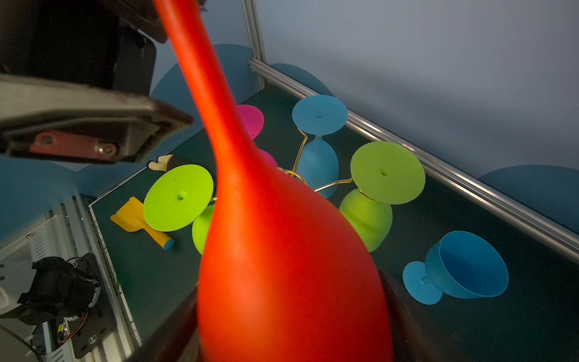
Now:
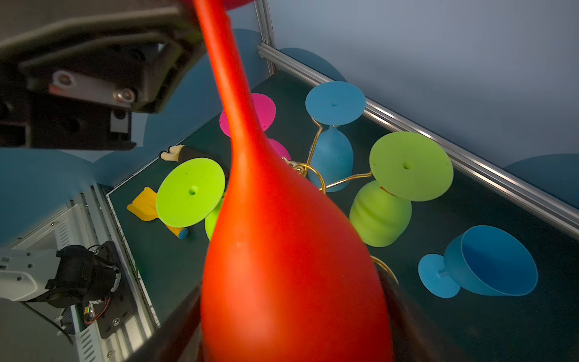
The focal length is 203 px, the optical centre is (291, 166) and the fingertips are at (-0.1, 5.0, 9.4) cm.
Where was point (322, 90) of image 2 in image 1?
[308, 102]
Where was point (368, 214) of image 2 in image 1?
[353, 219]
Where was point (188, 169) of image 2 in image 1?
[177, 175]
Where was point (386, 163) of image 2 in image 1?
[365, 170]
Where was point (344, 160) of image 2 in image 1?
[328, 168]
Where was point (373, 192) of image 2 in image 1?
[356, 198]
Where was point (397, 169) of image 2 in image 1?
[375, 176]
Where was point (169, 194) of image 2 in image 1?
[157, 200]
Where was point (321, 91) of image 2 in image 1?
[306, 104]
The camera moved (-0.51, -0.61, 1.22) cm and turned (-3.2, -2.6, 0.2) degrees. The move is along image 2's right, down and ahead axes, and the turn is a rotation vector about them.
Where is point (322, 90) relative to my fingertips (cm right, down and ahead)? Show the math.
Same point in image 1: (308, 102)
Lens distortion: small
With the camera's turn undone = (308, 102) rotated by (3.2, 2.6, -0.2) degrees = (317, 89)
Shift in x = 317 − 322 = -5 px, too small to triangulate
Estimated depth ≈ 28.0 cm
Right of the camera ≈ 4.3 cm
Down from the camera ≈ -9.8 cm
Offset = (right, down, depth) − fingertips = (4.3, -9.8, 28.0) − (-0.1, 5.0, 9.4) = (4.4, -14.8, 18.6) cm
If I closed now, would that point be between the fingertips? no
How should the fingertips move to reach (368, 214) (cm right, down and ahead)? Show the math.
Same point in image 1: (353, 219)
Lens distortion: small
With the camera's turn undone = (353, 219) rotated by (3.2, 2.6, -0.2) degrees = (363, 208)
Shift in y = 208 − 214 = -6 px, too small to triangulate
Estimated depth ≈ 27.6 cm
Right of the camera ≈ 10.5 cm
Down from the camera ≈ 6.1 cm
Offset = (right, down, depth) − fingertips = (10.5, 6.1, 27.6) − (-0.1, 5.0, 9.4) = (10.6, 1.1, 18.2) cm
If I closed now, would that point be between the fingertips? no
